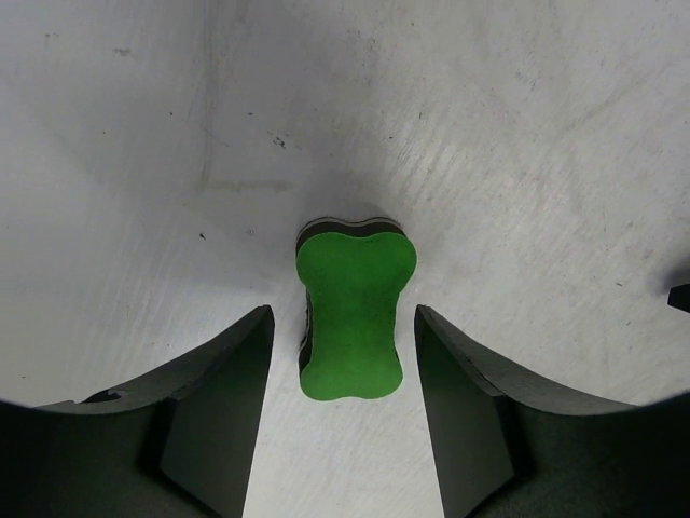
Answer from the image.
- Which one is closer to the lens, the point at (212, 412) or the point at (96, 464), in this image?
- Going with the point at (96, 464).
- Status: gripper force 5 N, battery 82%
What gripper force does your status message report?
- 5 N
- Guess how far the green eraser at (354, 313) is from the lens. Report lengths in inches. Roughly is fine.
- Roughly 6 inches from the viewpoint.
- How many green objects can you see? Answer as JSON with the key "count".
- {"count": 1}
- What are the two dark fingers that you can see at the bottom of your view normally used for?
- Gripping and holding objects
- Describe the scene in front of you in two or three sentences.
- A green, bone-shaped object with a darker layer underneath sits on a pale grey, scuffed surface. Two dark gripper fingers reach in from the bottom, one on either side of it. A small part of something black shows at the right edge.
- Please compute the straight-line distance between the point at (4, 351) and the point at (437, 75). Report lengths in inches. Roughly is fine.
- Straight line: 7 inches.
